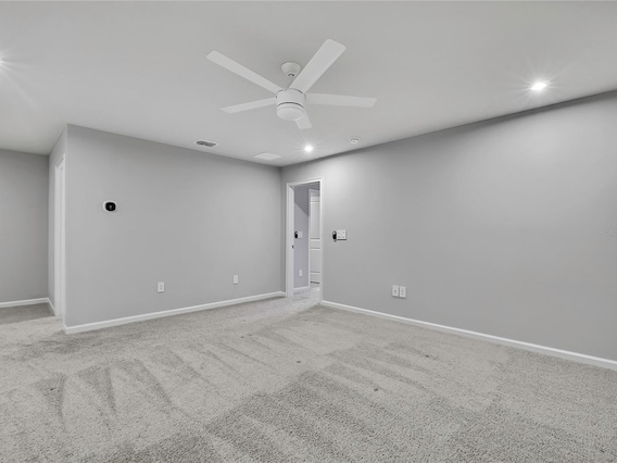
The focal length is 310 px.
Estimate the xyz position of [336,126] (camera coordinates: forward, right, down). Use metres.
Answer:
(3.49, 0.31, -1.18)

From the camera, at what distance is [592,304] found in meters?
2.77

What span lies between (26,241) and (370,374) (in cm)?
545

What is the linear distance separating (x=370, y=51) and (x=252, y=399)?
247 centimetres

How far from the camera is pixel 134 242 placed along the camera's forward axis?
385 cm

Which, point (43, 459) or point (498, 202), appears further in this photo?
point (498, 202)

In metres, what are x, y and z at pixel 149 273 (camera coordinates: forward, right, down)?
(3.98, -2.11, 0.55)

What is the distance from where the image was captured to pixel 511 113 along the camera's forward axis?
3.18m

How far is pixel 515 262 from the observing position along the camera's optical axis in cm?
317

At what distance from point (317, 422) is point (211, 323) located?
2352 mm

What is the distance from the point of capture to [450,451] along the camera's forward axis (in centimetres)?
164

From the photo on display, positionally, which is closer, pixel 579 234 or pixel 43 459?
pixel 43 459

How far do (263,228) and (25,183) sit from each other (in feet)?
12.3

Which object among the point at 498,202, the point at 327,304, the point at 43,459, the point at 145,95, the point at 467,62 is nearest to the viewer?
the point at 43,459

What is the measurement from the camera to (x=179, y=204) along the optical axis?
14.1ft

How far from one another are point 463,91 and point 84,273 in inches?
170

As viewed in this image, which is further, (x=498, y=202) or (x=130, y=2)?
(x=498, y=202)

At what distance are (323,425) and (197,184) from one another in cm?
368

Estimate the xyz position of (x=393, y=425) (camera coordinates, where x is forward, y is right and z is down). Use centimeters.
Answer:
(184, 50, 114)

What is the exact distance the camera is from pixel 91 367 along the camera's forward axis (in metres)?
2.49

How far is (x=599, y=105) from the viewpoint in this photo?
275 cm

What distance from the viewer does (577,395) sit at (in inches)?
88.6

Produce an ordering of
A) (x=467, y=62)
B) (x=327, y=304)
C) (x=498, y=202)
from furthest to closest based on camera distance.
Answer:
(x=327, y=304) > (x=498, y=202) > (x=467, y=62)
